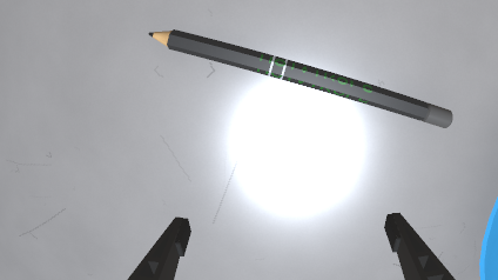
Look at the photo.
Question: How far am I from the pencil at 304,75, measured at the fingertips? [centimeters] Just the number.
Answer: 6.6

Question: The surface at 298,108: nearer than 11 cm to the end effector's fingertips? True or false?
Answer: True.

